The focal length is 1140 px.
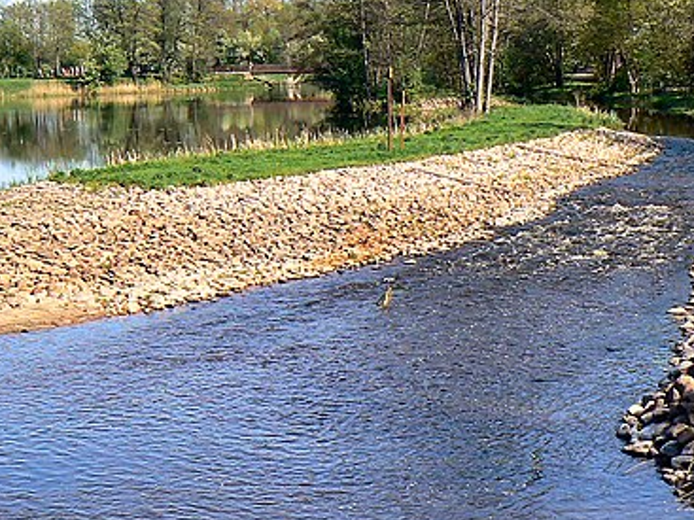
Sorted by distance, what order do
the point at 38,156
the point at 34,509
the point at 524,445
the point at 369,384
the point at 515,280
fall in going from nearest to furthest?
the point at 34,509 → the point at 524,445 → the point at 369,384 → the point at 515,280 → the point at 38,156

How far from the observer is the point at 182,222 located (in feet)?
85.6

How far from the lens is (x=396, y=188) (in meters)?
32.2

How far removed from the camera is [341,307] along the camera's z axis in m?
20.6

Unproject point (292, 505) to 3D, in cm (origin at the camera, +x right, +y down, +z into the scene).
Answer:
(-55, 248, 1134)

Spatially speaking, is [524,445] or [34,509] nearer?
[34,509]

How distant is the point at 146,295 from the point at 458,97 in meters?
43.3

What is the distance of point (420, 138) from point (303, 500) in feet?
105

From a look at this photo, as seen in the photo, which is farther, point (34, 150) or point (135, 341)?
point (34, 150)

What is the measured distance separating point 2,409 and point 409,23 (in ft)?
165

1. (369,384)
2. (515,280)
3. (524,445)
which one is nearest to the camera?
(524,445)

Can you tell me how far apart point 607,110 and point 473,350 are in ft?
159

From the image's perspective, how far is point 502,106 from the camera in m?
57.4

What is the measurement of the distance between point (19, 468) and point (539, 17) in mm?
56272

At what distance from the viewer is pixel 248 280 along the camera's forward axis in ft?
73.3

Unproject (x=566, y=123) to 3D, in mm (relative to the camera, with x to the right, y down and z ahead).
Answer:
(9014, -5599, 48297)

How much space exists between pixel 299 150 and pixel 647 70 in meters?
31.9

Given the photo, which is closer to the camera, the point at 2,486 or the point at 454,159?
the point at 2,486

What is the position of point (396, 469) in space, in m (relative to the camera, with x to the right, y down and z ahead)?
(0.53, 2.30, 12.40)

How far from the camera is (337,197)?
29939 mm

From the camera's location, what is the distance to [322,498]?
11564 millimetres

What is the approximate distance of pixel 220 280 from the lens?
72.7ft

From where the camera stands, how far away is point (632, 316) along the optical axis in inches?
763
